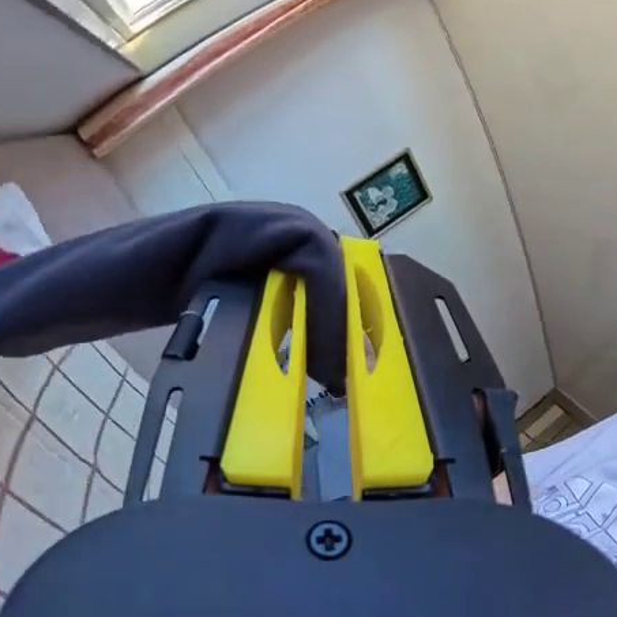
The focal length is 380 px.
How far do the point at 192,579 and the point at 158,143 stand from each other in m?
1.86

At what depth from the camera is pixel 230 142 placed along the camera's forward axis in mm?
1677

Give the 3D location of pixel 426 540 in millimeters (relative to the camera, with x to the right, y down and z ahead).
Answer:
(17, 35, 51)

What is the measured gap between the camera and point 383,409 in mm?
76

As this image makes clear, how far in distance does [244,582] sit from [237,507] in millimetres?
12

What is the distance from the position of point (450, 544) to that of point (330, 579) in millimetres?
18

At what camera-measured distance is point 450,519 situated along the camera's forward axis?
53 mm

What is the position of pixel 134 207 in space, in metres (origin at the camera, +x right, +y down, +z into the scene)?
(-0.814, -0.448, 1.630)

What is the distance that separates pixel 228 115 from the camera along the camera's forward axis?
161.1cm

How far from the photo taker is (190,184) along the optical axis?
1.73m

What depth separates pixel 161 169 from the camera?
64.91 inches

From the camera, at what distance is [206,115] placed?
1.58m

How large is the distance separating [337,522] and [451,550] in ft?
0.06

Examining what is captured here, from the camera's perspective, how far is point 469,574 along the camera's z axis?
0.05 meters

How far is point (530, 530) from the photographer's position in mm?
50

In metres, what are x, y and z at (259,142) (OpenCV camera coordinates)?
(-0.239, -0.792, 1.716)
